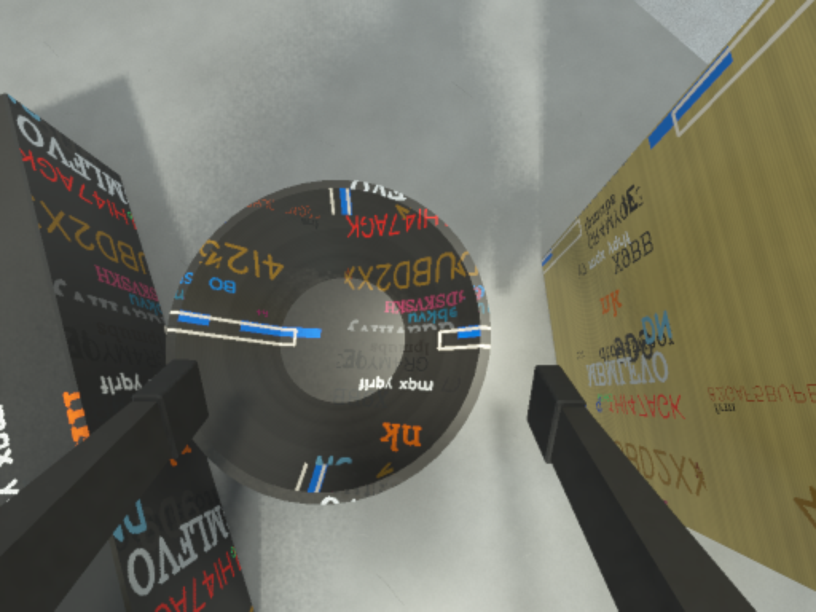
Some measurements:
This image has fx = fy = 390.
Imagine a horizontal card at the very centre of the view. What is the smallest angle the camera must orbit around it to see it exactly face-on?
13°
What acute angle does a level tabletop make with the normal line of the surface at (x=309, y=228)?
46°
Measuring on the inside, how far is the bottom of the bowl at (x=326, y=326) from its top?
2.7 cm
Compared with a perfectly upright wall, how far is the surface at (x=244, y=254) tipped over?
45°
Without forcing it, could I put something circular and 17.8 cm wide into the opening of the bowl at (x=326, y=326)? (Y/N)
N
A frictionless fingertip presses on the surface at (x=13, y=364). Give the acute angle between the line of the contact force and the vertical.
0°
